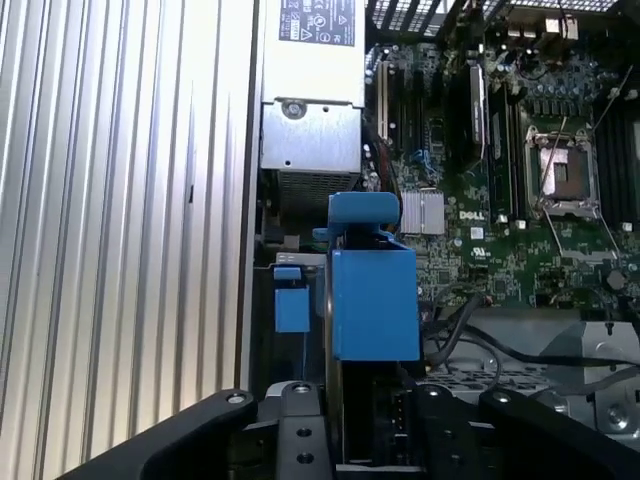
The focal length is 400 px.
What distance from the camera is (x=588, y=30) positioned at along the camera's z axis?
425 millimetres

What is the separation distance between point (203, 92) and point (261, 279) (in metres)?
0.262

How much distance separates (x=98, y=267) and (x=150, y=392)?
12.7cm

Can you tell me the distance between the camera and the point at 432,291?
0.394 m

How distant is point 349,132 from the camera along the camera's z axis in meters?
0.250

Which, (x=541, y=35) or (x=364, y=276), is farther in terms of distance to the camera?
(x=541, y=35)

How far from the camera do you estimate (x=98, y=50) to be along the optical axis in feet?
1.341

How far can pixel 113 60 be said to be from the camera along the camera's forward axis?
0.409 meters

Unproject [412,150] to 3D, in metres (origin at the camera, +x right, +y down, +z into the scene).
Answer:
(0.096, -0.098, 0.410)

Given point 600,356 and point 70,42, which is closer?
point 600,356

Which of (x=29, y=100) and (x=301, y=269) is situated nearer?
(x=301, y=269)

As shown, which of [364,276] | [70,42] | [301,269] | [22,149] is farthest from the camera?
[70,42]

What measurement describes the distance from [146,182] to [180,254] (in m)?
0.081

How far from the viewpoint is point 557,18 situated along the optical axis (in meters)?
0.417

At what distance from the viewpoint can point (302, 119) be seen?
0.248 metres

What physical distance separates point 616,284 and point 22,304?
1.905 feet

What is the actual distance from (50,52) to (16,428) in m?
0.364

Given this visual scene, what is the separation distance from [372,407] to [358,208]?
5.9 cm

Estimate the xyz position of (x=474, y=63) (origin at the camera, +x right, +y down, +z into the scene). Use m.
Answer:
(0.143, -0.168, 0.363)

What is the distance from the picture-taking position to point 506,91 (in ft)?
1.351

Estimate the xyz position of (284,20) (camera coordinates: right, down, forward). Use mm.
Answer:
(-23, -147, 257)

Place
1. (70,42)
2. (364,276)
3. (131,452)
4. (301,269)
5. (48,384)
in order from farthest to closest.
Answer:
(70,42) > (48,384) > (301,269) > (364,276) > (131,452)

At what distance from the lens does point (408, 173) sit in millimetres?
406
